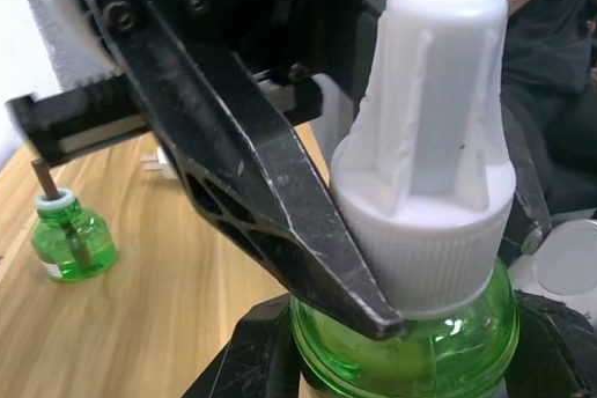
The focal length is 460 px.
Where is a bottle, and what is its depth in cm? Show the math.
Location: (73, 243)
Endpoints: (54, 199), (87, 278)
Size in the image = sqrt((87 - 54)^2 + (278 - 199)^2) = 86 px
True size ≈ 5.1 cm
Depth = focal length * true size / size in the image = 460 * 5.1 / 86 = 27.3 cm
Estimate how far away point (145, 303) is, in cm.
26.9
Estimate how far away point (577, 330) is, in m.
0.071
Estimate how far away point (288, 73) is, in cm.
11.3
